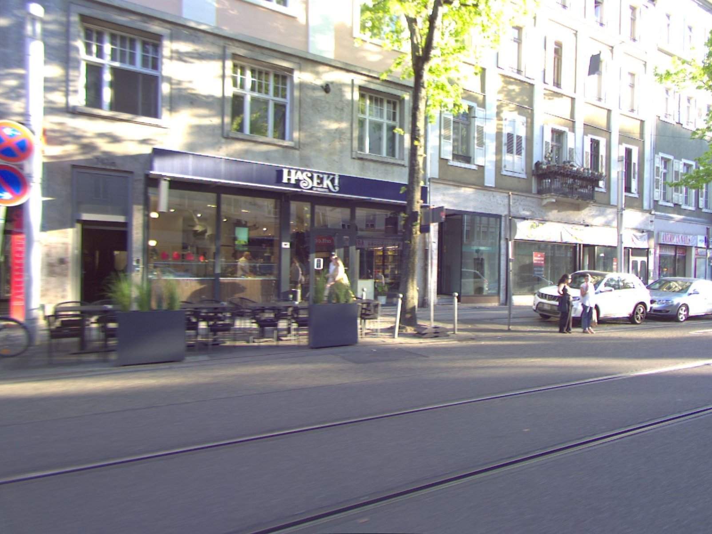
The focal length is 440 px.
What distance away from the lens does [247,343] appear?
28.6 ft

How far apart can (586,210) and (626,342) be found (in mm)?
12670

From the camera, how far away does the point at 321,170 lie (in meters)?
12.9

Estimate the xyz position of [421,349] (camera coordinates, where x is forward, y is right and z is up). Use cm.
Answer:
(838, 127, -153)

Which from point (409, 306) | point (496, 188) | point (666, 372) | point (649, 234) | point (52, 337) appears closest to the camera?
point (666, 372)

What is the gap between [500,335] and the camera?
1020cm

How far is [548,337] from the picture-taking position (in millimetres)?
10019

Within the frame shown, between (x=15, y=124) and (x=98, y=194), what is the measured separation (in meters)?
4.64

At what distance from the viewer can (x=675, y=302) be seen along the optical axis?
1491 centimetres

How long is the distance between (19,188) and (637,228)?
80.5 feet

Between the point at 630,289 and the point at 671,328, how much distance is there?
2.43m

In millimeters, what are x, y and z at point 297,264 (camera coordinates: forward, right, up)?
(15065, -1973, 78)

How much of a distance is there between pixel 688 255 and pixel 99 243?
33000mm

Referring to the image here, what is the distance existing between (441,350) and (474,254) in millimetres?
10687

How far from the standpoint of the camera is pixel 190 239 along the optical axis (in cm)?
2493

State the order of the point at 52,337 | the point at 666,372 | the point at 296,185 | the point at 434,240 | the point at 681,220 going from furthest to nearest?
the point at 681,220, the point at 434,240, the point at 296,185, the point at 52,337, the point at 666,372

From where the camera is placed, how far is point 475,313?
44.9ft

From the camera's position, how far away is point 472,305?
15911mm

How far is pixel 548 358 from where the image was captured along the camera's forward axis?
7.41 metres

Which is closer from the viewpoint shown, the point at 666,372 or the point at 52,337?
the point at 666,372

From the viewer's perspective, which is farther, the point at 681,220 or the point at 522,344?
the point at 681,220

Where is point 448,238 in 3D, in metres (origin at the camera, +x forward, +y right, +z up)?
(19.71, 4.21, 1.22)

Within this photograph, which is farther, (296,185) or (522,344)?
(296,185)
